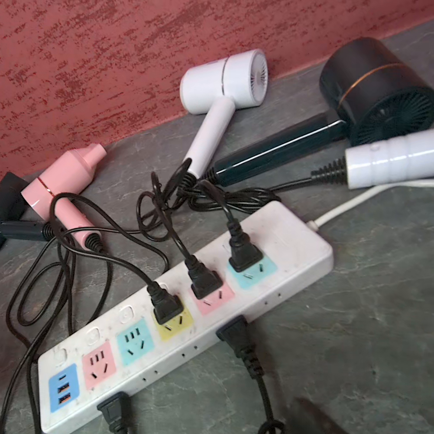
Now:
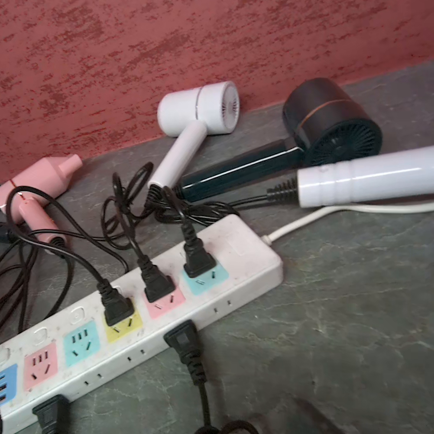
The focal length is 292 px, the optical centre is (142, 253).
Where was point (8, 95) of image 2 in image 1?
[23, 89]
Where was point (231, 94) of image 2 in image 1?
[259, 63]
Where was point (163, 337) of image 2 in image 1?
[216, 333]
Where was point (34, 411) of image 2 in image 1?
[98, 407]
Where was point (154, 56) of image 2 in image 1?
[173, 29]
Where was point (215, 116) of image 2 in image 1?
[243, 89]
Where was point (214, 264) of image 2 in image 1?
[261, 256]
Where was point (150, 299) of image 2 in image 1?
[199, 296]
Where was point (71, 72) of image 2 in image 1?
[85, 57]
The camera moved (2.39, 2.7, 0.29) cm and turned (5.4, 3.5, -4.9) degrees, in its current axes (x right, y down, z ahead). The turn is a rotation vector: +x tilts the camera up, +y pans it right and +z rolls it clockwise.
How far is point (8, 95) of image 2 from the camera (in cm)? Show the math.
Same point in image 1: (23, 89)
Lens distortion: small, but non-square pixels can throw off triangulation
Estimated depth: about 58.4 cm
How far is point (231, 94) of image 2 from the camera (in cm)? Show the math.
Same point in image 1: (259, 63)
Lens distortion: small, but non-square pixels can throw off triangulation
Estimated depth: about 43.3 cm
